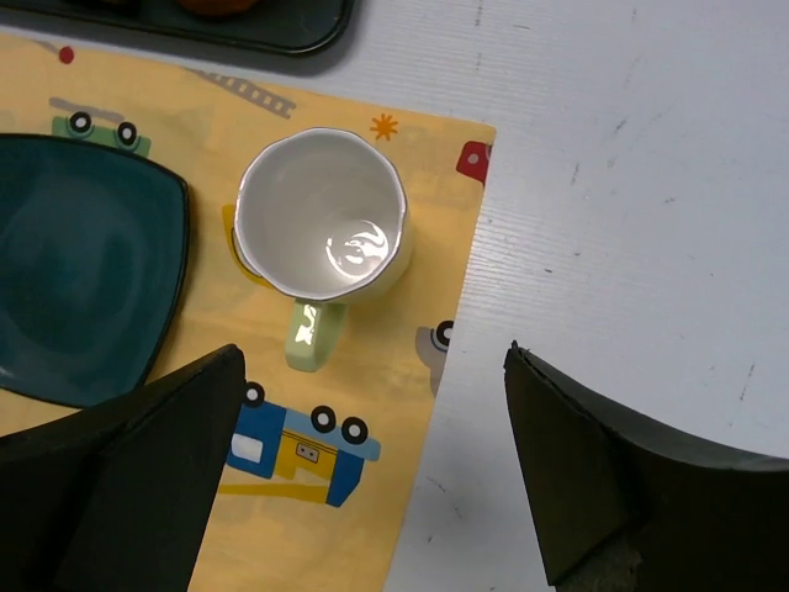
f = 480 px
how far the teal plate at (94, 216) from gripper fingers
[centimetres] ~29.5 centimetres
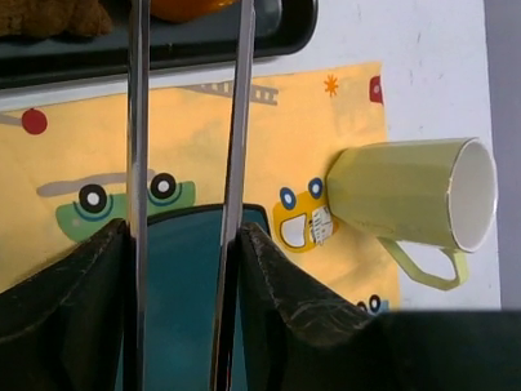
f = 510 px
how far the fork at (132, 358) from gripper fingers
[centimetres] ~3.8 centimetres
